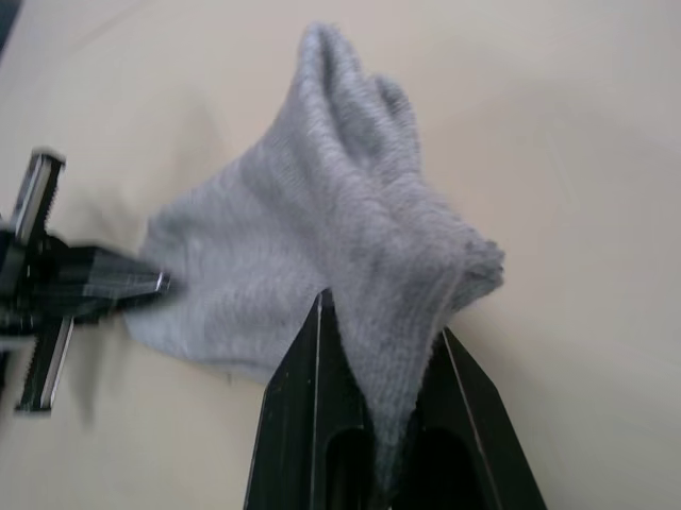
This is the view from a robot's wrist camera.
The scene depth at the spot at column 147, row 243 is eight inches.
In this image, the depth of the spot at column 270, row 292 is roughly five inches.
The image puts the spot at column 228, row 172 at a depth of seven inches.
Between the spot at column 228, row 172 and the spot at column 127, row 204, the distance is five inches.
Seen from the camera, the spot at column 104, row 376 lies at a depth of nine inches.
The distance from the spot at column 104, row 376 to the spot at column 376, row 351 is nine inches.
For the spot at column 127, row 204 versus the spot at column 404, row 407, the deeper object is the spot at column 127, row 204.
